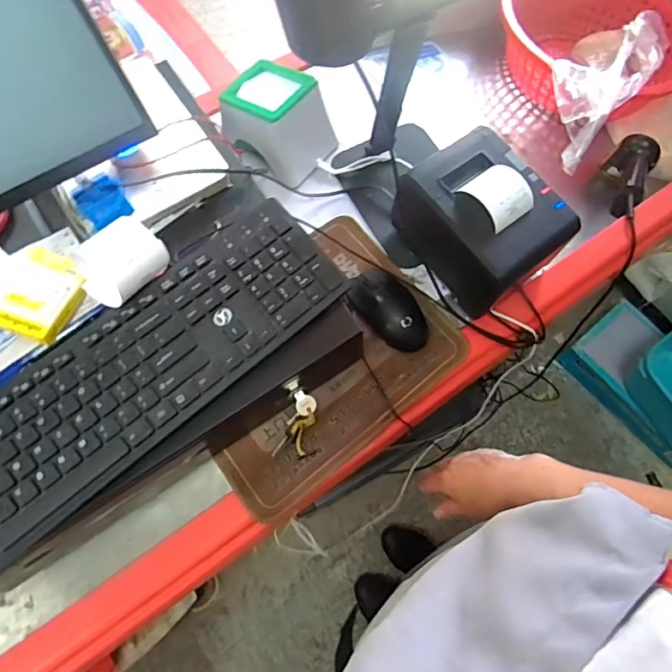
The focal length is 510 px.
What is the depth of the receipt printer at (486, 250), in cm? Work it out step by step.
Endpoints: (430, 157), (533, 273)
True span: about 17.8 cm
Apparent span = sqrt((533 - 430)^2 + (273 - 157)^2) = 155 px
Distance = focal length * true span / apparent span = 510 * 17.8 / 155 = 58.6 cm
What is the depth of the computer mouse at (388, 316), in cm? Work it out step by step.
Endpoints: (356, 276), (426, 345)
True span: about 11.5 cm
Apparent span = sqrt((426 - 356)^2 + (345 - 276)^2) = 98 px
Distance = focal length * true span / apparent span = 510 * 11.5 / 98 = 59.8 cm
